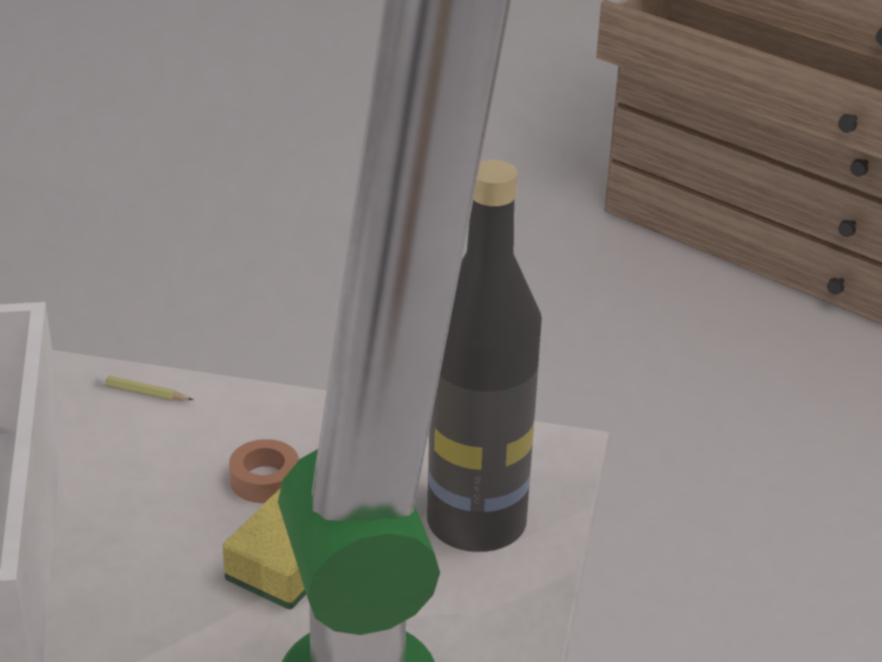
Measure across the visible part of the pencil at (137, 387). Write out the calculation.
Physical size ≈ 8.6 cm
Endpoints: (95, 378), (193, 399)
Size in pixels = √((193 - 95)² + (399 - 378)²) = 100 px
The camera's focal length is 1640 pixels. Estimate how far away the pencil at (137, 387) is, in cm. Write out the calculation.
Depth = focal length × physical size / size in pixels = 1640 × 8.6 / 100 = 141.0 cm
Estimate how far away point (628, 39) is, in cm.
254.5
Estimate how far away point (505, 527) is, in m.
1.20
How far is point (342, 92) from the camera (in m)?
3.19
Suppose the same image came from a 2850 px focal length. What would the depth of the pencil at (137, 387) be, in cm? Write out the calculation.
Depth = focal length × physical size / size in pixels = 2850 × 8.6 / 100 = 245.1 cm
